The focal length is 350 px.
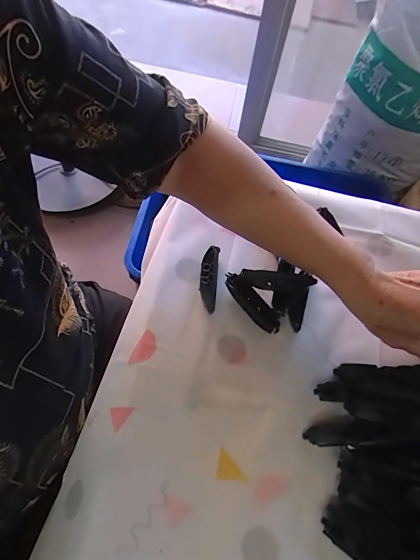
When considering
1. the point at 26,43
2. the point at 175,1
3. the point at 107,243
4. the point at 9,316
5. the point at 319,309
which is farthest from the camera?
the point at 175,1

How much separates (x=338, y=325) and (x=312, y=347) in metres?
0.04

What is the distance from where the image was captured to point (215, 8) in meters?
1.72

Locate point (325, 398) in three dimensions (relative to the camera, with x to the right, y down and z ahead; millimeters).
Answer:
(114, 118, 348)

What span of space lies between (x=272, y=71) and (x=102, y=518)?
3.829ft

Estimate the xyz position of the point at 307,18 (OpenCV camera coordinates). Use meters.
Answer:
(0.485, -1.301, 1.745)

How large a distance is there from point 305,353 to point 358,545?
167mm

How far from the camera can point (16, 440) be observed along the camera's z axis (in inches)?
11.47

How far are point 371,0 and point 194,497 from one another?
2088mm

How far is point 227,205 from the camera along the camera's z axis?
0.34 metres

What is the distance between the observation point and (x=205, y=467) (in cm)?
31.8

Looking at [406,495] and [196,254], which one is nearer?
[406,495]

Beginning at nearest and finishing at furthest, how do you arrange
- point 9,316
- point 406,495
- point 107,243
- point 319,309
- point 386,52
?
point 9,316 < point 406,495 < point 319,309 < point 386,52 < point 107,243

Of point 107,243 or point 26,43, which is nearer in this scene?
point 26,43

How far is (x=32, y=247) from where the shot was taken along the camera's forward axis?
0.28 m

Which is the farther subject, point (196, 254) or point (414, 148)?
point (414, 148)

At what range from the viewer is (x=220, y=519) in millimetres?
302

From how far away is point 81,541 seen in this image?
0.29 metres

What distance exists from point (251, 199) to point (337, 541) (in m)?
0.30

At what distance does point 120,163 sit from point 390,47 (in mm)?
741

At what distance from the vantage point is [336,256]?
32.6 centimetres

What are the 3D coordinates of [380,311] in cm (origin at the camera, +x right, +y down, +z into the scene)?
(16.1, 3.0, 33.1)

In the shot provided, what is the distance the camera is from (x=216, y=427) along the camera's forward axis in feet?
1.10
